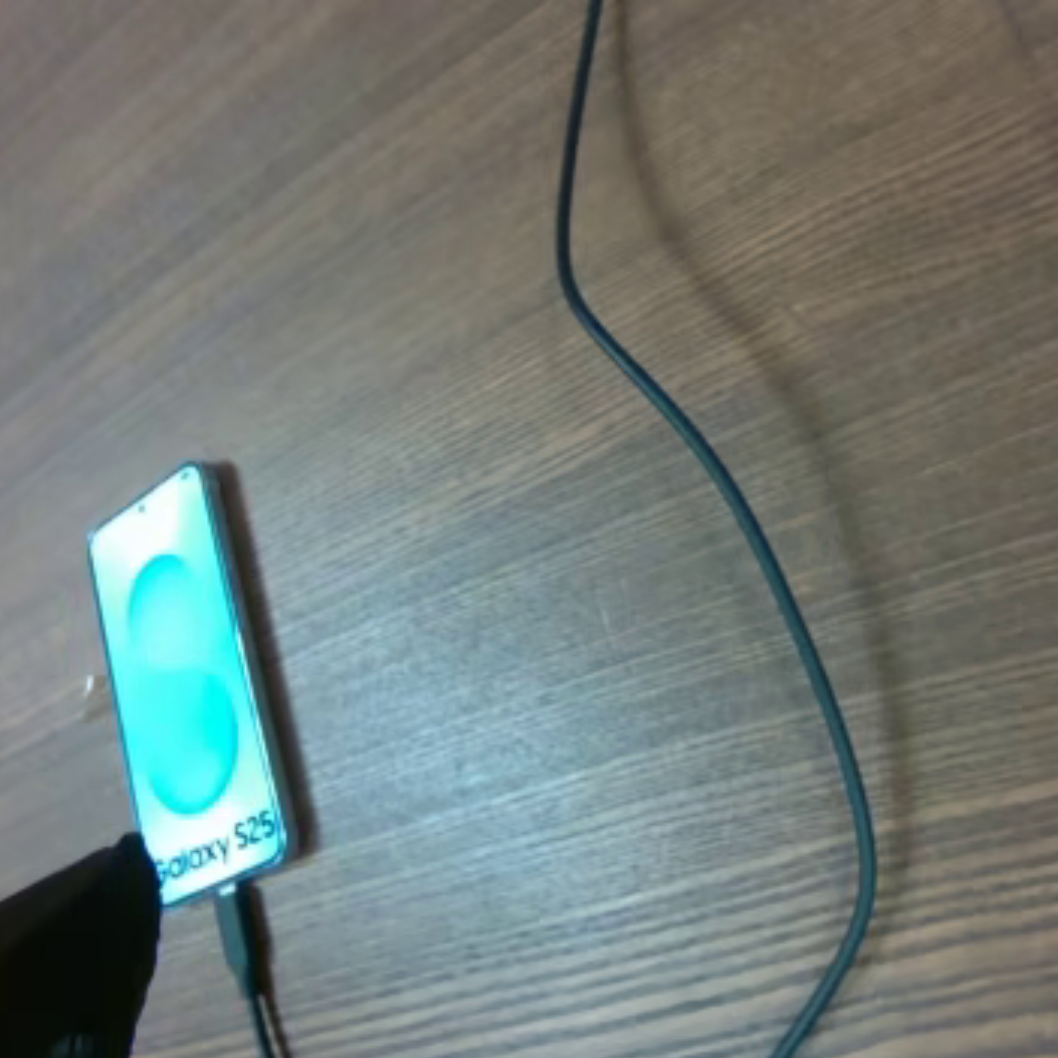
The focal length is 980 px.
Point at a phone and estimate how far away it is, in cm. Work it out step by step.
Position in the image: (197, 736)
Opposite edges: (141, 498), (229, 880)
Size in pixels = sqrt((229 - 141)^2 + (880 - 498)^2) = 392 px
Real size ≈ 14.1 cm
Depth = focal length * real size / size in pixels = 980 * 14.1 / 392 = 35.2 cm
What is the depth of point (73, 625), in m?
0.380
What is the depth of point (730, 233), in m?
0.270
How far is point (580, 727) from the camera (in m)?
0.271
